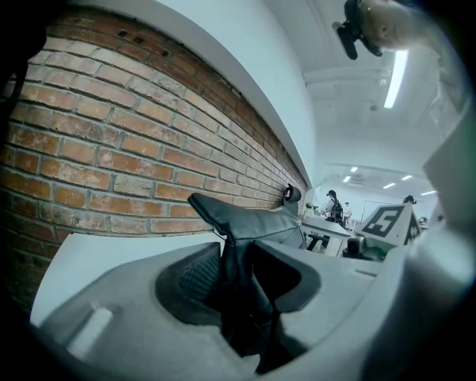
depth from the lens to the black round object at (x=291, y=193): 0.957 meters.
